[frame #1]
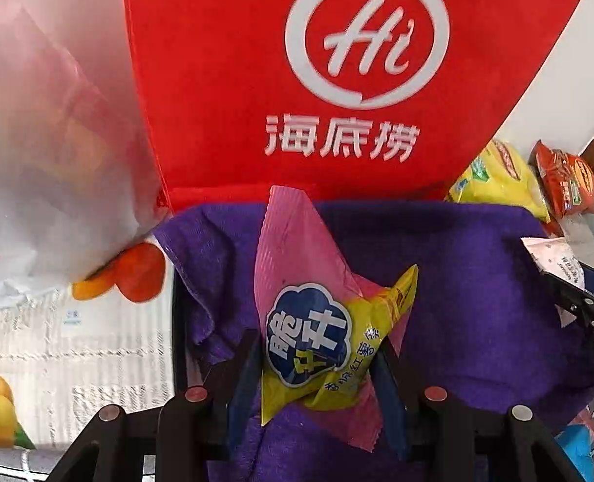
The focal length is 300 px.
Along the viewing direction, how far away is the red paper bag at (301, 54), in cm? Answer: ~12.2 cm.
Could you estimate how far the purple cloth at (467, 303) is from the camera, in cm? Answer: ~20.9 cm.
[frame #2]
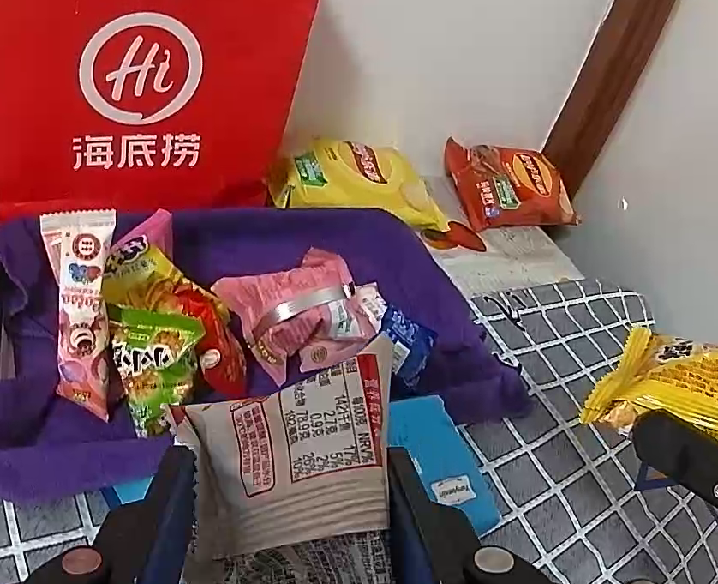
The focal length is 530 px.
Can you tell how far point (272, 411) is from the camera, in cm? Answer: ~10.6 cm.
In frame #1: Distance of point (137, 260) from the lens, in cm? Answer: ~20.4 cm.
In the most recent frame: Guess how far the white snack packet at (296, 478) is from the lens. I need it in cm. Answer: ~9.9 cm.
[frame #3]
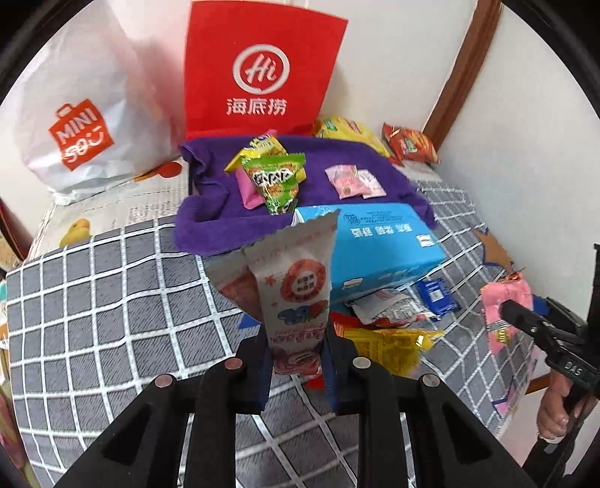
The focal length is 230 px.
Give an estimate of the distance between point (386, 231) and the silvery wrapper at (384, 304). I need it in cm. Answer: ~7.1 cm.
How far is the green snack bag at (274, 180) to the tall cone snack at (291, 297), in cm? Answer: ~19.2 cm.
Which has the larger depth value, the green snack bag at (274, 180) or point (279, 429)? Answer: The green snack bag at (274, 180).
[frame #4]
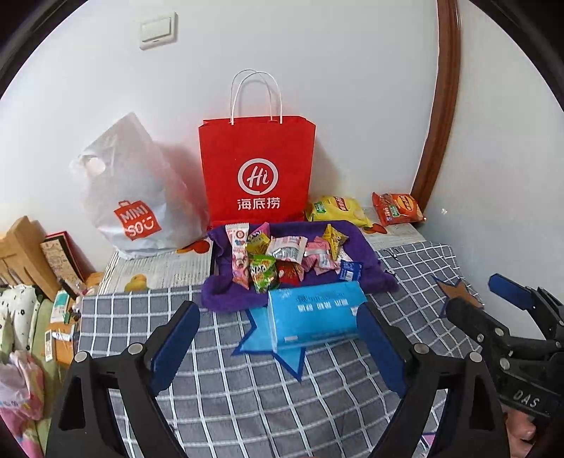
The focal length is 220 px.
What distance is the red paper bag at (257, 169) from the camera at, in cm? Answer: ~42.5 cm.
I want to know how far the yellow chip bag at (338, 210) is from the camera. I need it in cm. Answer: ~56.3 cm.
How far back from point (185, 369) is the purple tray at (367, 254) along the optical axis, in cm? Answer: ~17.1 cm.
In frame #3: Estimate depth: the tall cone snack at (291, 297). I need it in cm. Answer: ~7.4 cm.
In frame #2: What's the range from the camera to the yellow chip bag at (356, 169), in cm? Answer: ~50.7 cm.
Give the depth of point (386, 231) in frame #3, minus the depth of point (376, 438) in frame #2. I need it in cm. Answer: 11.3 cm.
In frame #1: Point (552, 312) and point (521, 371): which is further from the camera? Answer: Point (552, 312).
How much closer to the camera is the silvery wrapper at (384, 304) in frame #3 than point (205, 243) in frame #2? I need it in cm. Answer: 21.4 cm.
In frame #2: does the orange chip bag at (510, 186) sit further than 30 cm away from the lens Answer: Yes.
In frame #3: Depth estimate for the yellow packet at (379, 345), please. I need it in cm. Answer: ~14.9 cm.
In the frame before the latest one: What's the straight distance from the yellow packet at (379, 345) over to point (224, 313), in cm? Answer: ~13.0 cm.
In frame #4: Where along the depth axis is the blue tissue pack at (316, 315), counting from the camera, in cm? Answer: ~29.6 cm.
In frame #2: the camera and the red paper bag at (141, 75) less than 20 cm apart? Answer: No.
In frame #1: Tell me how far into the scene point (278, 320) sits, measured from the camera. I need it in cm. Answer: ~9.7 cm.
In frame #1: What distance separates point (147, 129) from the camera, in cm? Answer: ~13.9 cm.
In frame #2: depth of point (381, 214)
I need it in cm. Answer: ~47.7 cm.
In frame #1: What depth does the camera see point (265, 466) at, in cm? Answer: ~13.1 cm.
